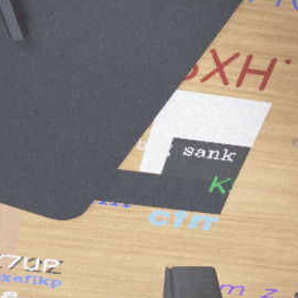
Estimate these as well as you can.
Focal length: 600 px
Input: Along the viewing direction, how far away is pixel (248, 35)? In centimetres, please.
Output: about 19.4 cm
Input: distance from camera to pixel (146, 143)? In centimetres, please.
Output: about 22.6 cm
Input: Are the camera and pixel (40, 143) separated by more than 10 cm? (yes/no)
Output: yes
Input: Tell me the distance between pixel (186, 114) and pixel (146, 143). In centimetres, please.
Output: about 2.0 cm
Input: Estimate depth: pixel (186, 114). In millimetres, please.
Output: about 216 mm
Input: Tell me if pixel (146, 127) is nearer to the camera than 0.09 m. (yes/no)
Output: no
